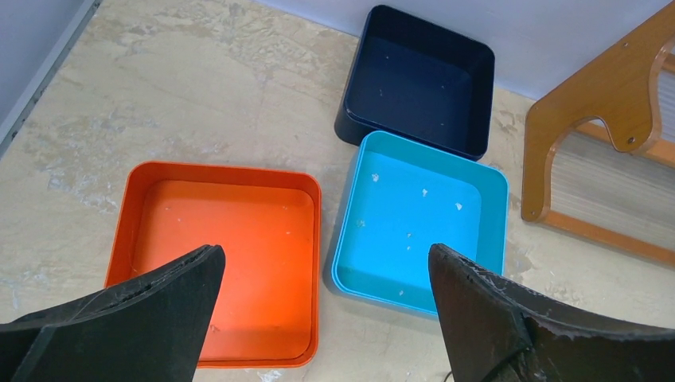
1. What's the range from the camera to the orange tray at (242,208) in m?
about 0.384 m
2. how far left or right do the fingers have to go to be in line with the dark blue bin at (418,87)
Answer in m.
right by 0.117 m
3. The orange tray sits on which side of the fingers, left or right?
left
4. How far back from the lens is the dark blue bin in m?
about 0.493 m
